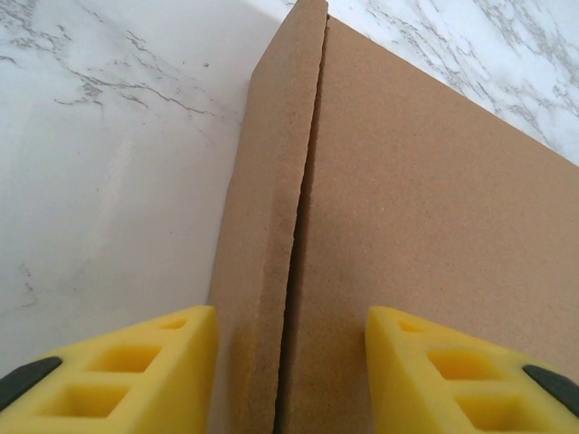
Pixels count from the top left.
Looking at the point at x=212, y=18 and the point at x=365, y=132, the camera sits closer to the point at x=365, y=132.
The camera is separated from the point at x=61, y=308 by 0.105 metres.
A string stretched from the point at x=421, y=19 to the point at x=365, y=132 would measure 0.162 metres.
The point at x=421, y=19 sits 0.226 metres from the camera.
Of the two, the point at x=328, y=401 and the point at x=176, y=37, the farther is the point at x=176, y=37.
Looking through the camera, the point at x=308, y=170 is about 0.101 metres away.
